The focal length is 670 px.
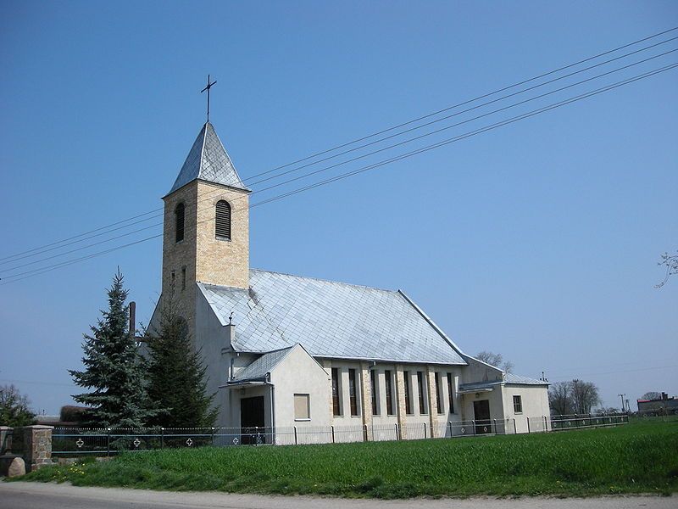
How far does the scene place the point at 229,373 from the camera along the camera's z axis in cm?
3347

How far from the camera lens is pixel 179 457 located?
2039cm

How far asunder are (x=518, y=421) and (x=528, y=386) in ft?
9.47

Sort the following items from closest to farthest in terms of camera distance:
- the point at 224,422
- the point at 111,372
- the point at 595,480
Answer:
the point at 595,480, the point at 111,372, the point at 224,422

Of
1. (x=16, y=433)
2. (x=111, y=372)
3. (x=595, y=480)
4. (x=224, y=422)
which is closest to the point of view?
(x=595, y=480)

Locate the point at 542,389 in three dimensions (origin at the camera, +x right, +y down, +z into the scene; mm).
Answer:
(14335, 9507, 46875)

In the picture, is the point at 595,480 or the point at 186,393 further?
the point at 186,393

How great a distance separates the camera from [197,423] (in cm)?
2952

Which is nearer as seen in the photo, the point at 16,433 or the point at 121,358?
the point at 16,433

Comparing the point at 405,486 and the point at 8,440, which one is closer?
the point at 405,486

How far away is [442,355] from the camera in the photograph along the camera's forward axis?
148 ft

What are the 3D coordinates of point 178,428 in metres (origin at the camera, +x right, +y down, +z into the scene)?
(-6.51, 7.06, 27.03)

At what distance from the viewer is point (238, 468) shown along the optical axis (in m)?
17.7

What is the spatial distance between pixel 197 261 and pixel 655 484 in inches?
1142

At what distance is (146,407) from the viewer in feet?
90.6

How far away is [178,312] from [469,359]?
2047cm

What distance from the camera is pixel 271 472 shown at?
16547 mm

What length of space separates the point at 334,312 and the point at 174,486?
86.0 feet

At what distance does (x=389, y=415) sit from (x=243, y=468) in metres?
23.4

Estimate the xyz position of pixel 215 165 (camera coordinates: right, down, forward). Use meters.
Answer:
(-7.53, -5.46, 40.69)

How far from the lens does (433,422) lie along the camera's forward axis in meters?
42.4

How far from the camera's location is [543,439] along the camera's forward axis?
24266 mm

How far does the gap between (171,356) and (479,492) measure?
19.5 metres
